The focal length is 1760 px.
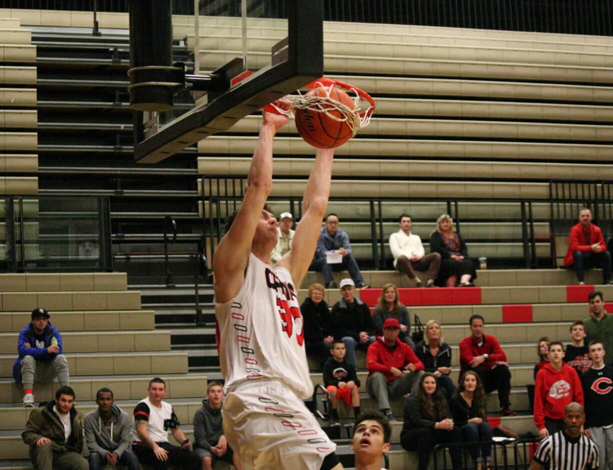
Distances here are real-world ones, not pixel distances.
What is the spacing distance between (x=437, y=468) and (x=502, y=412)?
1.83m

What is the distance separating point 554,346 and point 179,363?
392 cm

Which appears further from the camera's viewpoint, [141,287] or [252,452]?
[141,287]

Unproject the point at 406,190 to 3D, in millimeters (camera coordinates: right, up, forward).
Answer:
(1533, 684, 26910)

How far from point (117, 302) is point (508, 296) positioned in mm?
5432

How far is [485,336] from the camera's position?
1850 cm

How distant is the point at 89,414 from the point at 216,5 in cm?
765

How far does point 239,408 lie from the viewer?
7531 millimetres

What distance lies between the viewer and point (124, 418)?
51.9 feet

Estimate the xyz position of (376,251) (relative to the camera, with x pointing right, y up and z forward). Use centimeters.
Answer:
(91, -22, 2275)

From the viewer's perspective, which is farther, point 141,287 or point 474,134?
point 474,134

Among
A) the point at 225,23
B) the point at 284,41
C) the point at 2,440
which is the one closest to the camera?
the point at 284,41

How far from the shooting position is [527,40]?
2854cm

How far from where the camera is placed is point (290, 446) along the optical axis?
743cm

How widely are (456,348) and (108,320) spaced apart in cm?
394

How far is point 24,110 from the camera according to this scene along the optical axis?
2429cm

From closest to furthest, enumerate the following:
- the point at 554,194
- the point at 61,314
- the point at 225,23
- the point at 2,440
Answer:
1. the point at 225,23
2. the point at 2,440
3. the point at 61,314
4. the point at 554,194

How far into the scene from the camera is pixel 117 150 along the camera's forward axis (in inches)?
962

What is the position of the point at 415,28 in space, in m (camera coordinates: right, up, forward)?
(1.72, 3.25, 27.62)

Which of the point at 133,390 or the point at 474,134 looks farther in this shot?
the point at 474,134

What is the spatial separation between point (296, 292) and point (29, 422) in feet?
25.4

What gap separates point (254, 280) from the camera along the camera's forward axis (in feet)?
25.5

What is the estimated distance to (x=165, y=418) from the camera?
16.0 m
